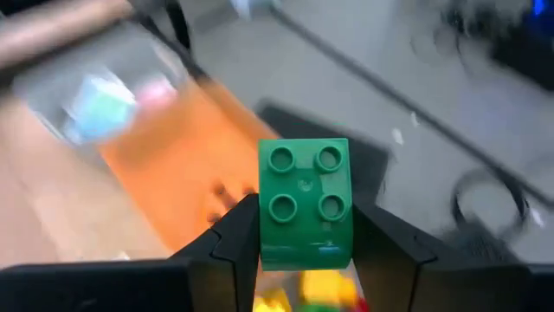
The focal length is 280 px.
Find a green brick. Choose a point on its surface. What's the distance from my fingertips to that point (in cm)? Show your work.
Where the fingertips would meet: pixel (305, 205), depth ≈ 10.9 cm
Green brick: pixel (305, 165), depth ≈ 9.6 cm
Forward = object depth − fingertip depth = 9.6 − 10.9 = -1.3 cm
Right of the fingertips ≈ -0.1 cm
Down from the fingertips ≈ -1.6 cm
Straight-line distance = √(forward² + right² + down²) = √((-1.3)² + (-0.1)² + (-1.6)²) = 2.1 cm
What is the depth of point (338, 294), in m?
0.287
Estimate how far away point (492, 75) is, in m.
1.750
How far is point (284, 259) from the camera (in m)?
0.091
